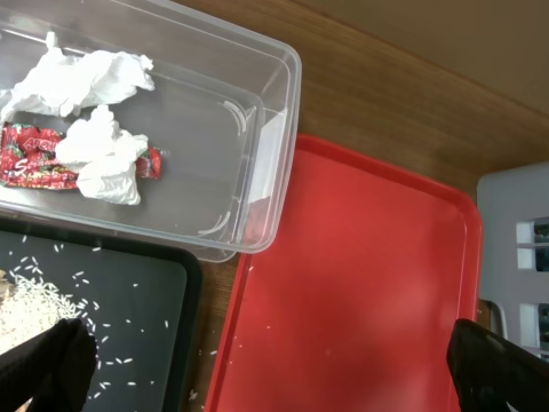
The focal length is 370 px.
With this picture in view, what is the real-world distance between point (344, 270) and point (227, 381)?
0.168 meters

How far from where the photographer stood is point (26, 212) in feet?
0.992

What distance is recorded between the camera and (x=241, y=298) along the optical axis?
373 millimetres

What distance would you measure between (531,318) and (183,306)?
0.380 m

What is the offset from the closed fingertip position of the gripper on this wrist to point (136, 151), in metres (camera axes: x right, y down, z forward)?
(-0.122, -0.083, 0.236)

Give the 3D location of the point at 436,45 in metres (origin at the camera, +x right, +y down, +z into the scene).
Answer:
(0.213, -0.211, 0.486)

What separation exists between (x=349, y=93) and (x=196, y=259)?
10.84 inches

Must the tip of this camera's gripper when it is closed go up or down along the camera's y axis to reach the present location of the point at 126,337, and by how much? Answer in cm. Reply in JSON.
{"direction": "down", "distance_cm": 8.4}

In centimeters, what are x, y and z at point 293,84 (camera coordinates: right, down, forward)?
(1.6, -10.5, 32.0)

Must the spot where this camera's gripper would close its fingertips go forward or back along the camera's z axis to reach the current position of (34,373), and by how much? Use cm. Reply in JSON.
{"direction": "back", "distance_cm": 2.3}

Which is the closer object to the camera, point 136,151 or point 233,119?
point 136,151

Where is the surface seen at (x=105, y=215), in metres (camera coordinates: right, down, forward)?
(-0.157, 0.009, 0.344)

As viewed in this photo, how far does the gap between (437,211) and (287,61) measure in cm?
27.9

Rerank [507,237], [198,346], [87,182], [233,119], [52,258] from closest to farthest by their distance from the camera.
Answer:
[87,182], [52,258], [198,346], [233,119], [507,237]

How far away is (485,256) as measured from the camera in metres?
0.475

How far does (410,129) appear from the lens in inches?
19.01

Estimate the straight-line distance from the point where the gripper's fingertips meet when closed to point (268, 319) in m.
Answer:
0.294

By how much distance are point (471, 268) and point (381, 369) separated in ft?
0.569

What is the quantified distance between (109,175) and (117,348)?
0.504 ft

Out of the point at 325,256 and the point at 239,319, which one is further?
the point at 325,256

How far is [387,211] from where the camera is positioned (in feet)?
1.463

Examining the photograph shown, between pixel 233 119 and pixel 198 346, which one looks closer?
pixel 198 346

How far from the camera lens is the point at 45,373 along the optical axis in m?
0.076

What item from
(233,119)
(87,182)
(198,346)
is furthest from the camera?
(233,119)

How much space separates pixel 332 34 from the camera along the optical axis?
0.469m

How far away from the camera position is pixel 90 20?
1.061 ft

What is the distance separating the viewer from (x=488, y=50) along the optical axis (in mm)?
477
